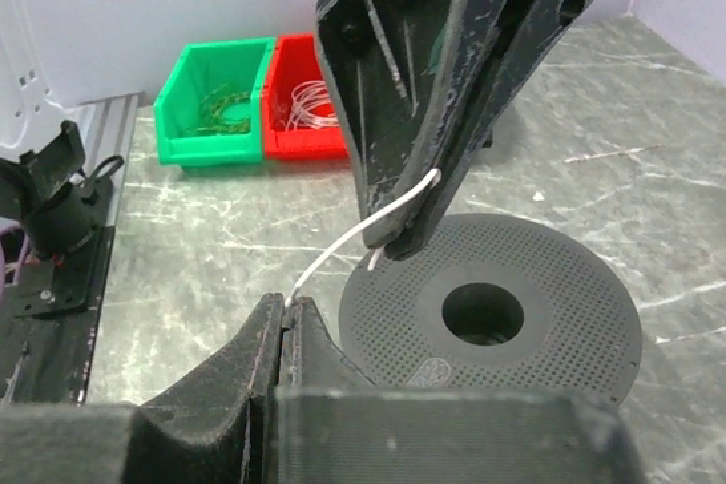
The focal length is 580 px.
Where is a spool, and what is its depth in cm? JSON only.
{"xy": [503, 311], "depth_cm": 41.8}
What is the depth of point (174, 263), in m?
0.570
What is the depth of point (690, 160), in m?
0.577
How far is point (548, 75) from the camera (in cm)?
72.1
